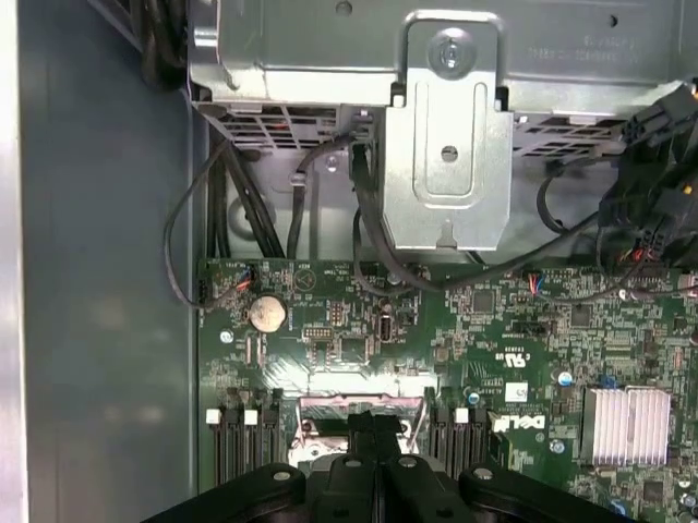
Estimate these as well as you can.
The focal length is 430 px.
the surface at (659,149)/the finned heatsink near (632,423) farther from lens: the finned heatsink near (632,423)
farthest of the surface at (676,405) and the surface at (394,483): the surface at (676,405)
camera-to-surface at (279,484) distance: 10.2 centimeters
